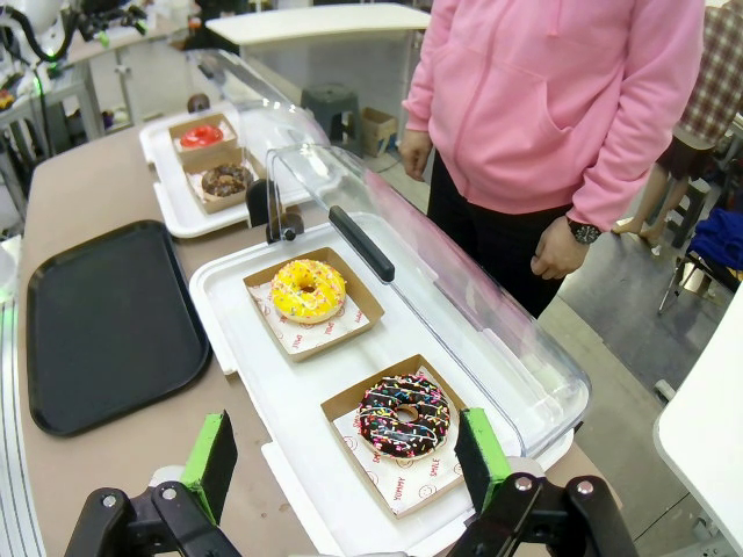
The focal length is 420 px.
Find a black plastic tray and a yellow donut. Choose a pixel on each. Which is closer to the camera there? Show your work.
Black plastic tray: pixel (117, 341), depth ≈ 48.2 cm
Yellow donut: pixel (308, 289), depth ≈ 53.4 cm
Depths: 48.2 < 53.4
Closer: black plastic tray
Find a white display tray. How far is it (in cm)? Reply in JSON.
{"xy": [341, 515], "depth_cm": 36.3}
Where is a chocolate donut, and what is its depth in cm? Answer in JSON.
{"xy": [225, 180], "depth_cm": 69.0}
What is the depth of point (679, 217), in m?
2.186
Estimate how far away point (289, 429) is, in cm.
42.2
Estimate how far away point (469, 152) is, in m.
0.649
